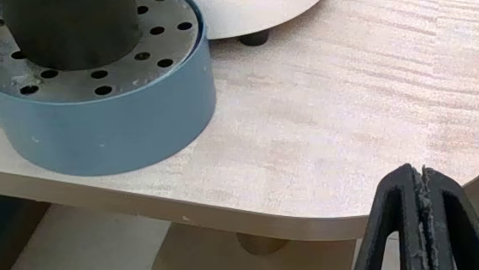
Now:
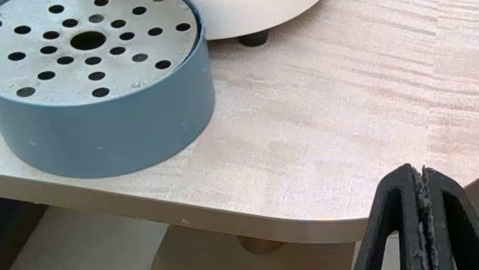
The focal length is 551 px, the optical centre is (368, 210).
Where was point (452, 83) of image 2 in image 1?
[452, 82]
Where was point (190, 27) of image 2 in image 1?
[191, 26]
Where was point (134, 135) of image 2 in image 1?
[136, 133]
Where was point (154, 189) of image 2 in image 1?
[156, 186]
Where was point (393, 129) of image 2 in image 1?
[392, 128]
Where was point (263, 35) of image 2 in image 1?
[264, 35]
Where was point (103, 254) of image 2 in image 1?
[104, 255]
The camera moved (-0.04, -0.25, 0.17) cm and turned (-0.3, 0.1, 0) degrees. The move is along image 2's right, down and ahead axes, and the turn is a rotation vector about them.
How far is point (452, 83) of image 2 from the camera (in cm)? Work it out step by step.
Match in image 1: (452, 82)
Lens distortion: small
With the camera's turn undone = (452, 82) rotated by (0.3, -0.1, 0) degrees = (451, 79)
Parallax in y = 79 − 83 = -4 px, too small to triangulate
Depth by eye ≈ 34.4 cm
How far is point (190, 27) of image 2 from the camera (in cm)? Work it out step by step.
Match in image 1: (191, 26)
Lens distortion: small
With the camera's turn undone = (191, 26) rotated by (0.3, -0.1, 0) degrees = (190, 23)
Parallax in y = 23 − 27 = -4 px, too small to triangulate
Depth by eye ≈ 29.3 cm
